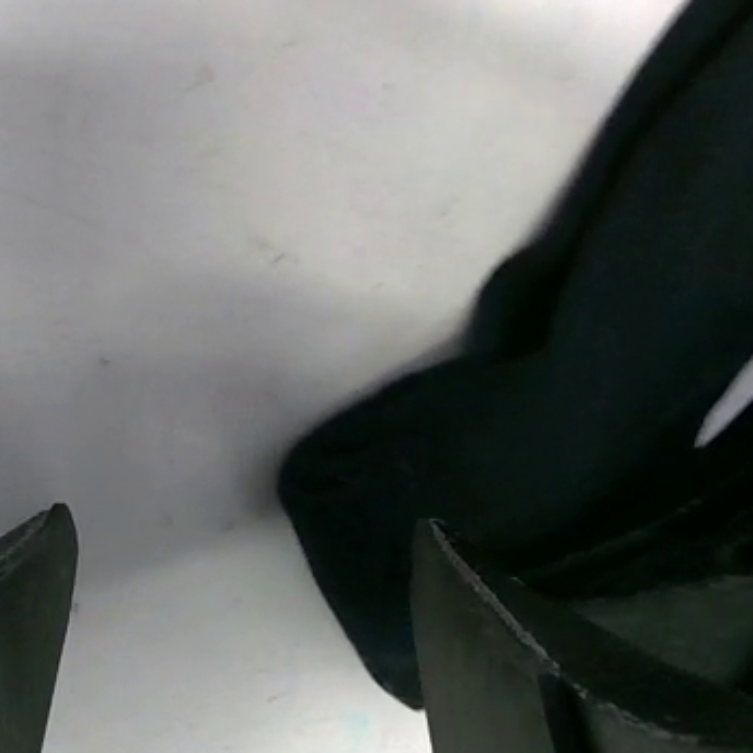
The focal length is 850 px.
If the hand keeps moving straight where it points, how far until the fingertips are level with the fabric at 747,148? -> 83 millimeters.
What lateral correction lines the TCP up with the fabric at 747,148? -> Right: 107 millimeters.
